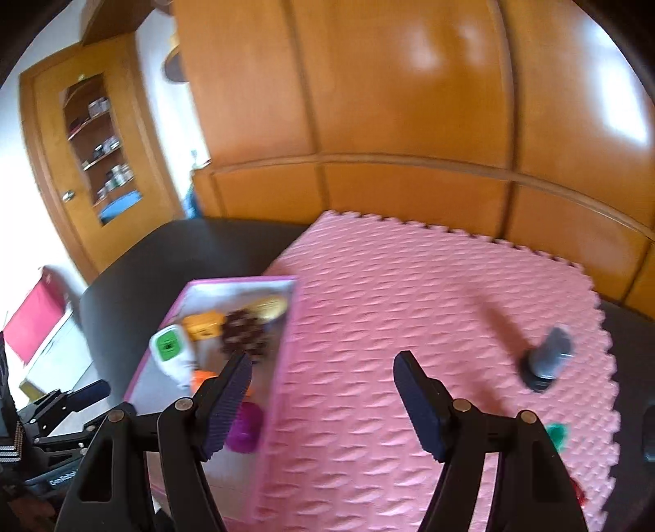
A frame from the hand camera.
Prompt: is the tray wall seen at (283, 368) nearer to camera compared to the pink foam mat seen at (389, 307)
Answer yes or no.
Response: yes

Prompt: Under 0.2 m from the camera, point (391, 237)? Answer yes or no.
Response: no

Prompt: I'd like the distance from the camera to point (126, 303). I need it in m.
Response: 0.484 m

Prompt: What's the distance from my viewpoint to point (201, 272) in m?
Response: 0.509 m

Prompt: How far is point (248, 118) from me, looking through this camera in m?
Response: 0.481 m

